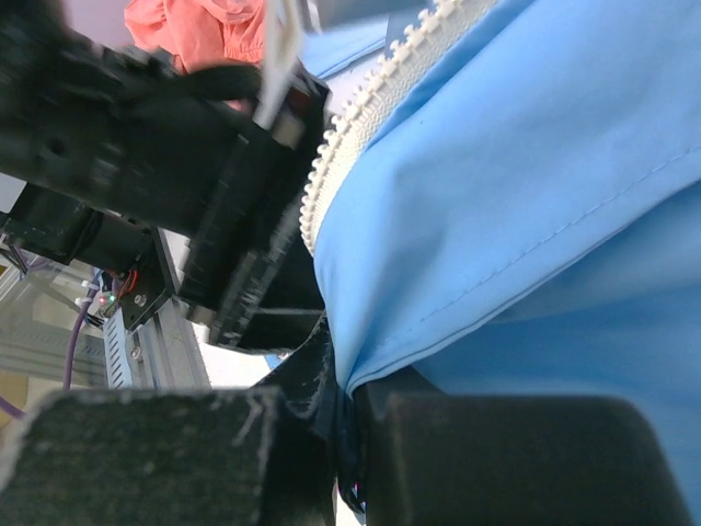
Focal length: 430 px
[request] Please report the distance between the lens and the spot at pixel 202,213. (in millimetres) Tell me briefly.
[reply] About 158mm.
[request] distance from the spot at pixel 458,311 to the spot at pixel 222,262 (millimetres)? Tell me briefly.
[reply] Approximately 104mm.
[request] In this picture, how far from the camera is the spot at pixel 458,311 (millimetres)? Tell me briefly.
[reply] 86mm, roughly.
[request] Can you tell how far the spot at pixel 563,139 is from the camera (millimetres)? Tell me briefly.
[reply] Depth: 96mm.
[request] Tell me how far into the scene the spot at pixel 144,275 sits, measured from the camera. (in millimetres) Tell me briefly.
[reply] That's 472mm.
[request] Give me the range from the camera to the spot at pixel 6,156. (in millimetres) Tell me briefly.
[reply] About 136mm from the camera.
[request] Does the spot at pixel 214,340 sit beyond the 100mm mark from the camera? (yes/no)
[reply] yes
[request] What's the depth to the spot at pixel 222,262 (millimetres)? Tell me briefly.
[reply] 162mm, roughly.
